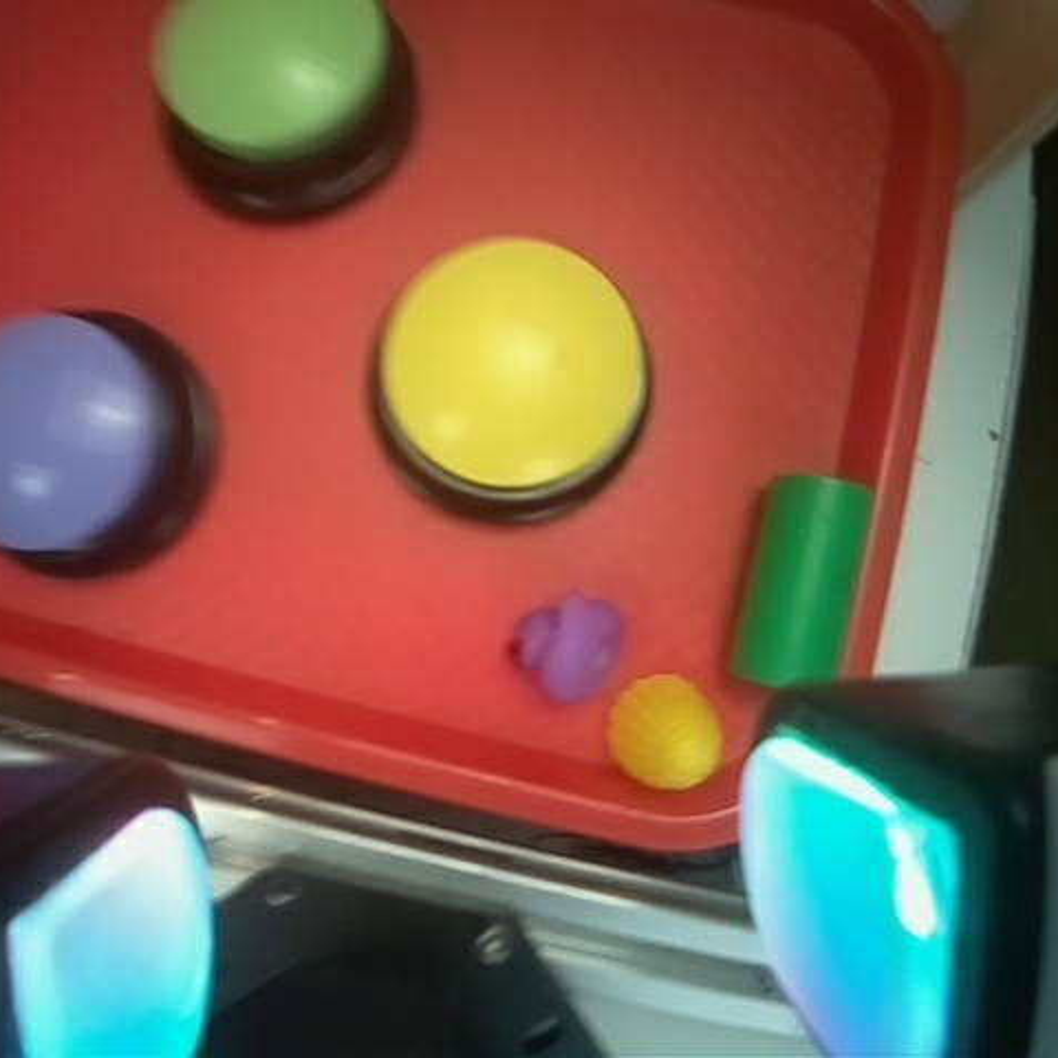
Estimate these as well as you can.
Distance of the purple button from the lens? In cm, please. No need to be exact. Digits only.
20
Verify: width of the purple toy > 2 cm?
Yes.
Estimate, in the real 3D scene, the distance from the purple button seen at column 47, row 428 to the purple toy seen at column 571, row 646. In cm, please. No need to be exact. Digits only.
16
At what distance from the camera does the purple toy appear? In cm, please. No need to be exact. Digits only.
20
